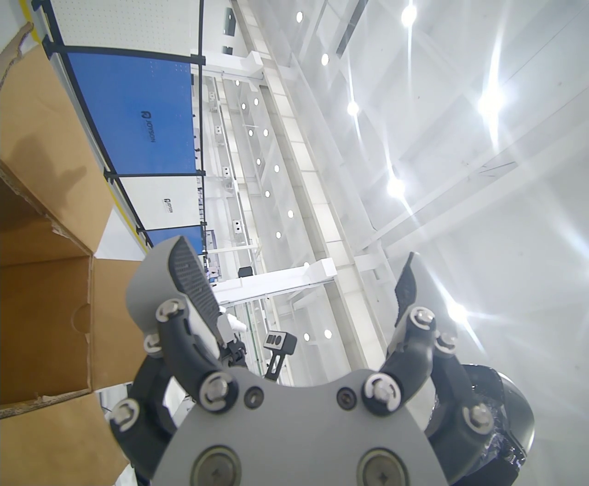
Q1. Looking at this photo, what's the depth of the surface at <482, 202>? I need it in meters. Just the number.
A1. 2.94

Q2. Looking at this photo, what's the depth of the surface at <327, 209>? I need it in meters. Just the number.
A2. 5.43

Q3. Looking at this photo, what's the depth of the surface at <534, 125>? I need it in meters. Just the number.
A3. 2.32

